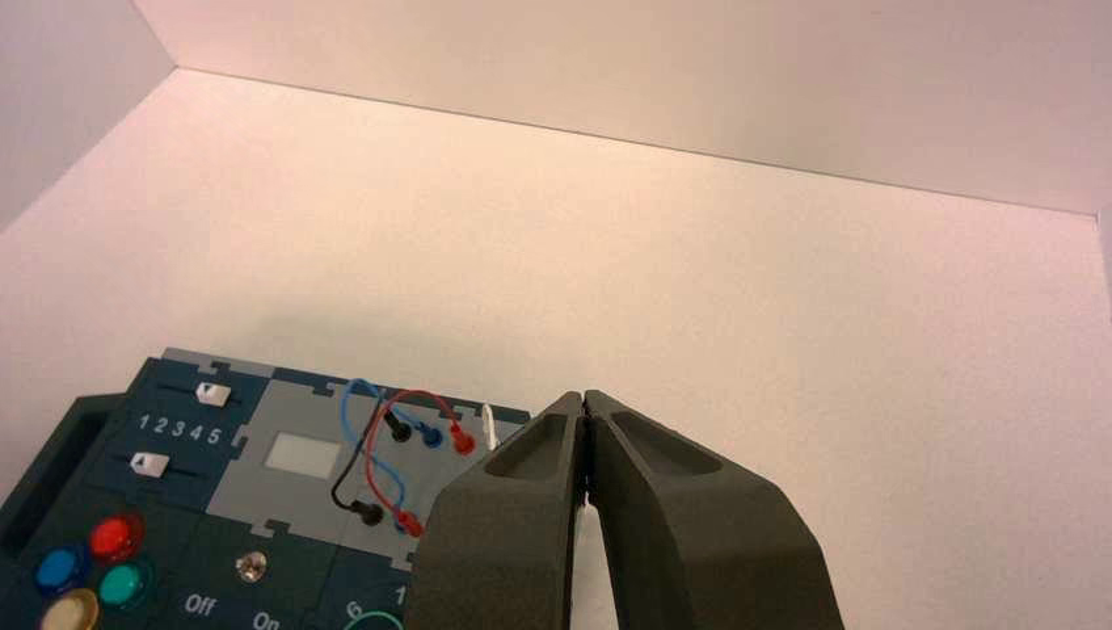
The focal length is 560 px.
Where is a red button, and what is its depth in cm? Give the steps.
Location: (117, 534)
Opposite edges: (113, 515), (121, 559)
Apparent span = sqrt((121 - 113)^2 + (559 - 515)^2) = 45 px
Real span: about 2.8 cm
Distance = focal length * real span / apparent span = 560 * 2.8 / 45 = 34.8 cm
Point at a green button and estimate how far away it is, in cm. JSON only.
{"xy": [125, 578], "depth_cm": 33.8}
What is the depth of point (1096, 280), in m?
0.492
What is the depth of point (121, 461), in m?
0.382
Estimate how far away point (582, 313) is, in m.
0.518
